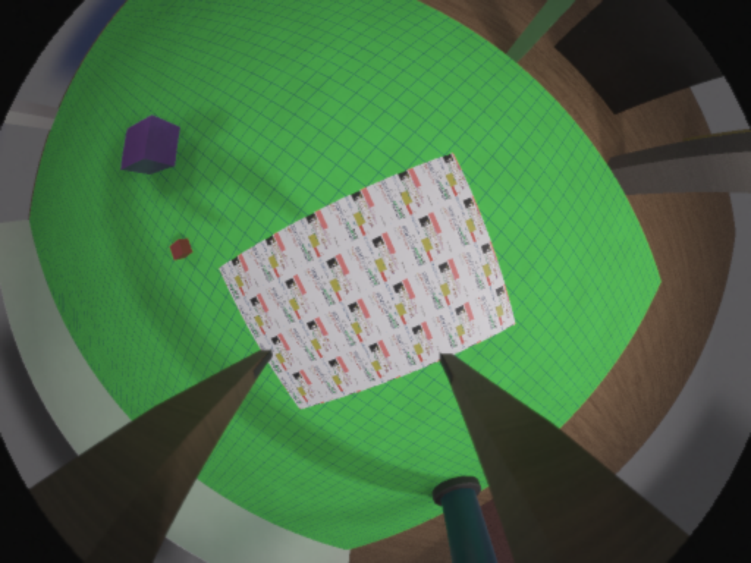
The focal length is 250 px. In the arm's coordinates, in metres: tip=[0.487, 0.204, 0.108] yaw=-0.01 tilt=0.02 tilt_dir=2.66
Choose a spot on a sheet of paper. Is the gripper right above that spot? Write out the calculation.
Sheet of paper: at (373, 285)
Going straight down, the gripper lands at: (367, 287)
Error right in the image: about 0.006 m
Error up in the image: about 0.003 m
Image right, in the arm's axes = (cos(yaw), sin(yaw)) = (cos(-0.01), sin(-0.01)) = (1.000, -0.010)
Image up, in the arm's axes = (-sin(yaw), cos(yaw)) = (0.010, 1.000)
Move = error right * image right + error up * image up = 0.006 * (1.000, -0.010) + 0.003 * (0.010, 1.000) = (0.006, 0.003) m
Goal = tip + move = (0.487, 0.204) + (0.006, 0.003) = (0.493, 0.207) m
Length of the move = sqrt(0.006^2 + 0.003^2) = 0.007 m
Lined up (within 0.02 m)? 0.007 < 0.02, so yes
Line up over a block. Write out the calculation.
Block: at (150, 145)
Going straight down, the gripper lands at: (367, 287)
Error right in the image: about -0.262 m
Error up in the image: about 0.178 m
Image right, in the arm's axes = (cos(yaw), sin(yaw)) = (cos(-0.01), sin(-0.01)) = (1.000, -0.010)
Image up, in the arm's axes = (-sin(yaw), cos(yaw)) = (0.010, 1.000)
Move = error right * image right + error up * image up = -0.262 * (1.000, -0.010) + 0.178 * (0.010, 1.000) = (-0.260, 0.181) m
Goal = tip + move = (0.487, 0.204) + (-0.260, 0.181) = (0.227, 0.385) m
Length of the move = sqrt((-0.260)^2 + 0.181^2) = 0.317 m
Lined up before the move (within 0.02 m)? 0.317 >= 0.02, so no
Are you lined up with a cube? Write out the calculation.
Cube: at (181, 249)
Going straight down, the gripper lands at: (367, 287)
Error right in the image: about -0.226 m
Error up in the image: about 0.047 m
Image right, in the arm's axes = (cos(yaw), sin(yaw)) = (cos(-0.01), sin(-0.01)) = (1.000, -0.010)
Image up, in the arm's axes = (-sin(yaw), cos(yaw)) = (0.010, 1.000)
Move = error right * image right + error up * image up = -0.226 * (1.000, -0.010) + 0.047 * (0.010, 1.000) = (-0.226, 0.049) m
Goal = tip + move = (0.487, 0.204) + (-0.226, 0.049) = (0.261, 0.253) m
Length of the move = sqrt((-0.226)^2 + 0.049^2) = 0.231 m
Lined up (within 0.02 m)? 0.231 >= 0.02, so no
